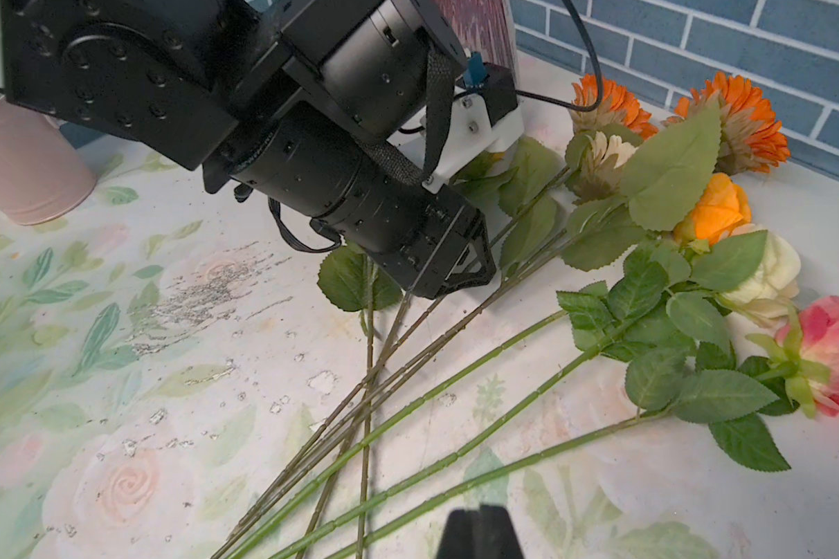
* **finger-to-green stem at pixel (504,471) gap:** 24 centimetres.
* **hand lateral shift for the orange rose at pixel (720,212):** Right: 20 centimetres.
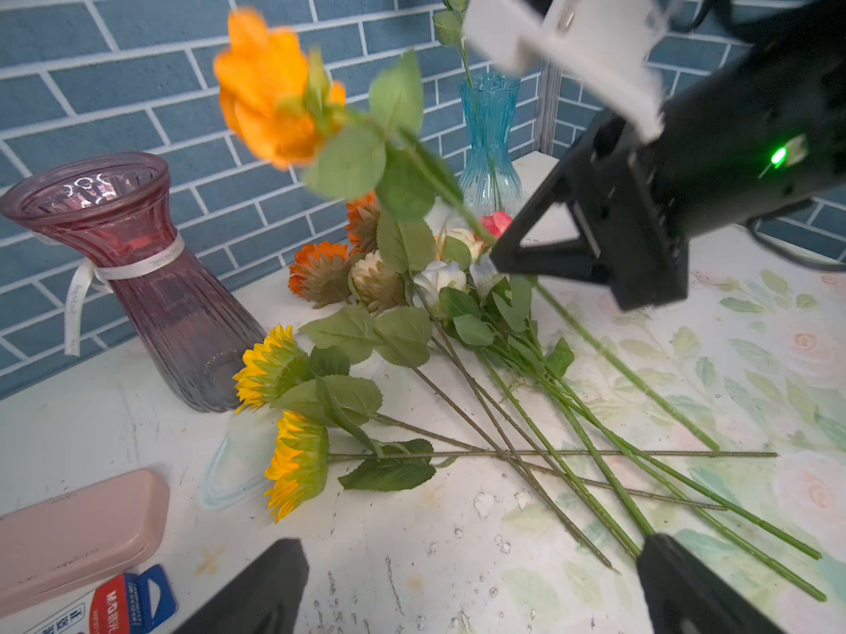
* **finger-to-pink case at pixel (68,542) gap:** 37 centimetres.
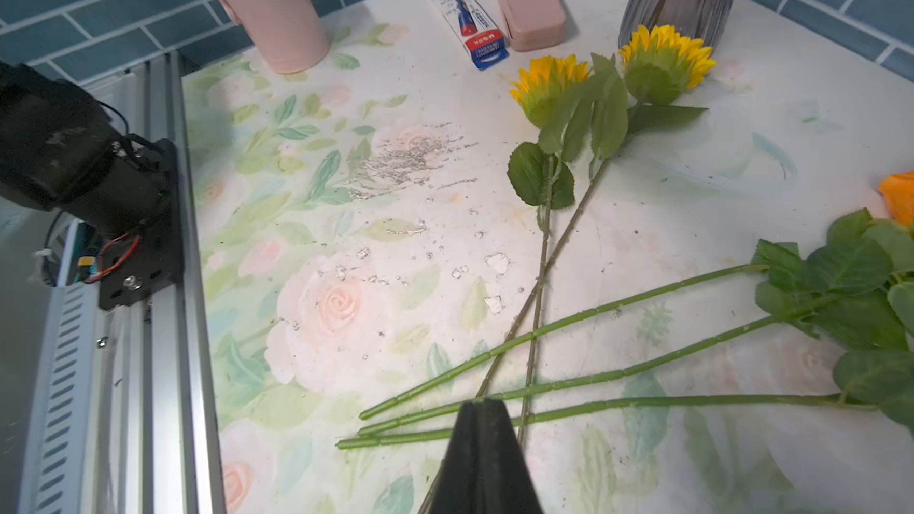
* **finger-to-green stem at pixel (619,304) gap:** 20 centimetres.
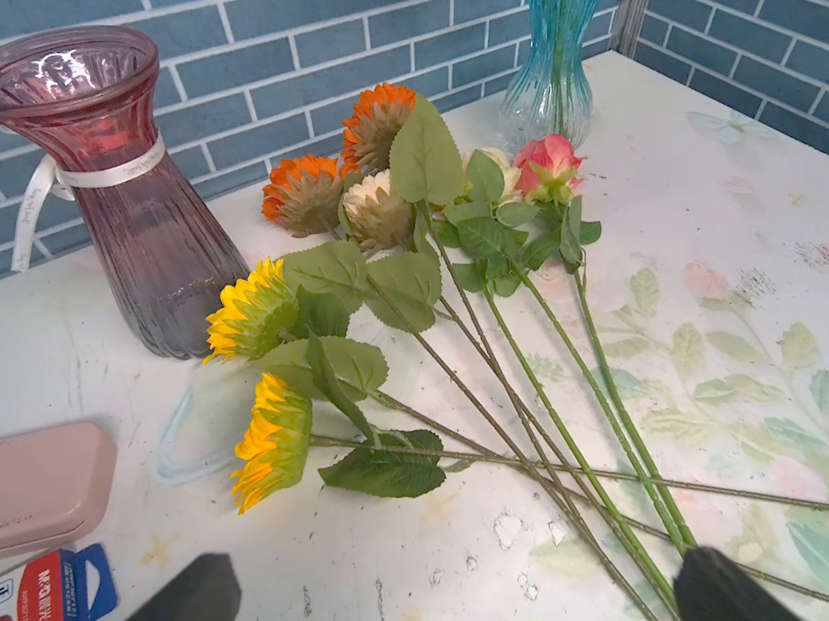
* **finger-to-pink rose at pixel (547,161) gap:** 45 centimetres.
